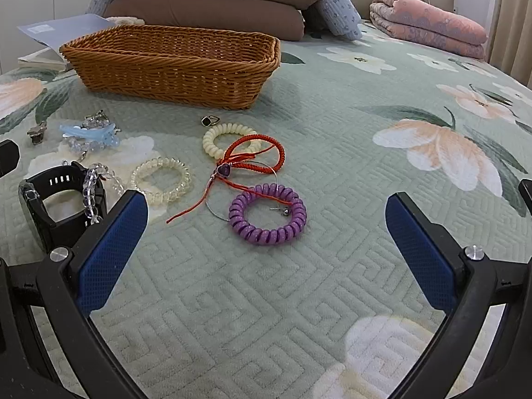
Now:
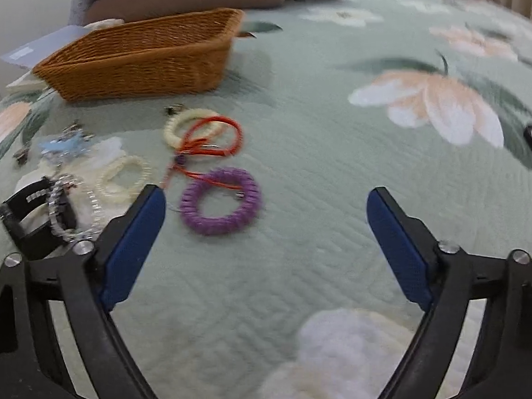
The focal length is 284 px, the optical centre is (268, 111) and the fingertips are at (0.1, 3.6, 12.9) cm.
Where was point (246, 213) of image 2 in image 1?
[296, 228]
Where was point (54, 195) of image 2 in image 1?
[90, 184]
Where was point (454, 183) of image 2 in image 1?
[463, 221]
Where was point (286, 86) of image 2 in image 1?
[315, 117]
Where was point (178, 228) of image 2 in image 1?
[227, 236]
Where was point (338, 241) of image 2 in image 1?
[374, 259]
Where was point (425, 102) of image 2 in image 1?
[438, 151]
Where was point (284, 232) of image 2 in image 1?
[327, 247]
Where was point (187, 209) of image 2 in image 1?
[239, 218]
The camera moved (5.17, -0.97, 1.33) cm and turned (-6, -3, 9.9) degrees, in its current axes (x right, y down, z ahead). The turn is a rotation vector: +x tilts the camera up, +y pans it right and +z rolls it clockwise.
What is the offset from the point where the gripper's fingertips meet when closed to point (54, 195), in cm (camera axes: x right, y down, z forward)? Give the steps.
Same point in image 1: (90, 184)
Lens distortion: too large to triangulate
Estimated depth ≈ 15.1 cm
Right of the camera ≈ -15.1 cm
Down from the camera ≈ 5.9 cm
From the fingertips = (right, down, depth) - fingertips = (-15.1, 5.9, 15.1) - (0.1, 3.6, 12.9) = (-15.2, 2.3, 2.2) cm
Would closing now pinch that exact spot? no
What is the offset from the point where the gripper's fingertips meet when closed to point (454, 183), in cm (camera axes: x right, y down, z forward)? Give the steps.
Same point in image 1: (463, 221)
Lens distortion: too large to triangulate
Estimated depth ≈ 17.3 cm
Right of the camera ≈ 13.9 cm
Down from the camera ≈ 5.3 cm
From the fingertips = (right, down, depth) - fingertips = (13.9, 5.3, 17.3) - (0.1, 3.6, 12.9) = (13.8, 1.7, 4.4) cm
Would closing now pinch that exact spot? no
